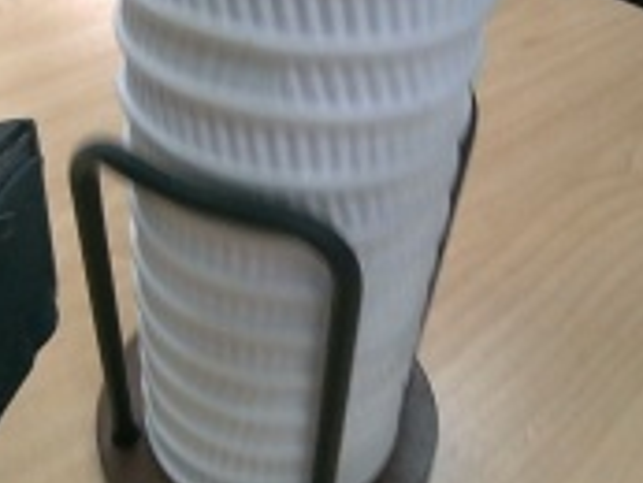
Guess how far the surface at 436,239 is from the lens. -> About 0.190 meters.
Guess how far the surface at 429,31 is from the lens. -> About 0.141 meters.
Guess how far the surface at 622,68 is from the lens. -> About 0.477 meters.
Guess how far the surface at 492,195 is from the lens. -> About 0.376 meters.
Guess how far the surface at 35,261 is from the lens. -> About 0.092 meters.
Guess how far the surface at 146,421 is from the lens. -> About 0.247 meters.
